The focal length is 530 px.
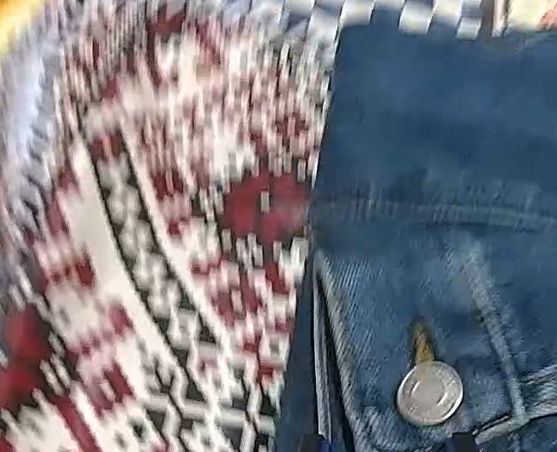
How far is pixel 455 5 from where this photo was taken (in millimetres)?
240

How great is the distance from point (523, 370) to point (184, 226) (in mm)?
132

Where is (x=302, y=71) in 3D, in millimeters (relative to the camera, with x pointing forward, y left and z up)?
(232, -9, 70)

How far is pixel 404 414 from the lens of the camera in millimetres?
114

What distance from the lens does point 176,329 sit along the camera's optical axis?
178mm

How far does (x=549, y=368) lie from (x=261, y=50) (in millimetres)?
179

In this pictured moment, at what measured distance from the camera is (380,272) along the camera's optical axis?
0.135 meters

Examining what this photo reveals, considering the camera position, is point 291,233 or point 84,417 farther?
point 291,233

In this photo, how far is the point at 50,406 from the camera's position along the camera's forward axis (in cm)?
15.9

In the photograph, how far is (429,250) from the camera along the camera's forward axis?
13.8 centimetres

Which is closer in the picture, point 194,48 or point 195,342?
point 195,342

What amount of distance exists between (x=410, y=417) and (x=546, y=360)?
0.127ft

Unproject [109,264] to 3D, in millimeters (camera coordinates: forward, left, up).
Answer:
(184, 62, -12)

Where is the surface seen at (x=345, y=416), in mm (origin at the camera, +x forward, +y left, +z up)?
(120, -16, -46)

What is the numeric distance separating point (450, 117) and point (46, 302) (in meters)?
0.155

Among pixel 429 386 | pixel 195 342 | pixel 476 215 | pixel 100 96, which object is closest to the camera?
pixel 429 386

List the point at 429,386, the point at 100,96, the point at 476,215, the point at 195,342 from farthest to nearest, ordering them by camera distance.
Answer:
the point at 100,96, the point at 195,342, the point at 476,215, the point at 429,386

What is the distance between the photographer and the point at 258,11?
233 mm

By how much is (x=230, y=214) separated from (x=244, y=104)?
5.1 centimetres

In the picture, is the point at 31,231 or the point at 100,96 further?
the point at 100,96

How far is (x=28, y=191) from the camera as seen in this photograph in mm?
183

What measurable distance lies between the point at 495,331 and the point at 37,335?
146 millimetres

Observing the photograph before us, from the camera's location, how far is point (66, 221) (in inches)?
7.04
